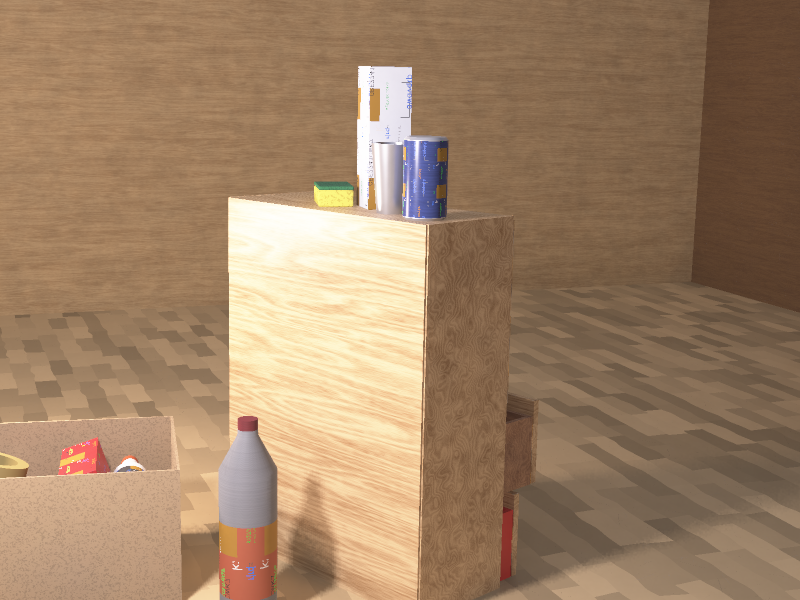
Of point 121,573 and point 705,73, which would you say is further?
point 705,73

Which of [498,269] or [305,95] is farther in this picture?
[305,95]

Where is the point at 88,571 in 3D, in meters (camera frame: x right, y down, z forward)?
(-0.476, 0.415, 1.846)

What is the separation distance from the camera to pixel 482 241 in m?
1.819

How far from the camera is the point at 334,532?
1.957 metres

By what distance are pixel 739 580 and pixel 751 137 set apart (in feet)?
9.487

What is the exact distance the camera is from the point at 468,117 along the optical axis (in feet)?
14.822

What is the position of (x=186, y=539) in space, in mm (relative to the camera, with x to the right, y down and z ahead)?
(-380, 426, 2151)

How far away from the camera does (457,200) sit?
14.968 feet

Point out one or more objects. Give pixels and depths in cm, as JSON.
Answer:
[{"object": "sponge", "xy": [334, 194], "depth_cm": 193.6}, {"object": "bottle", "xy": [247, 518], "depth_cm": 179.0}]

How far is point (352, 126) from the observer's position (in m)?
4.362

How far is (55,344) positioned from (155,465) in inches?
63.99

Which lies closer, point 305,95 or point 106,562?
point 106,562

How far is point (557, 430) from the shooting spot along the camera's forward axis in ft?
9.386

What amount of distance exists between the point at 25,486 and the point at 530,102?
10.368 feet

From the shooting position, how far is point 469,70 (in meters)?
4.485

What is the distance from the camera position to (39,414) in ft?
9.533

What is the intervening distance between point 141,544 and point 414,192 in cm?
68.3
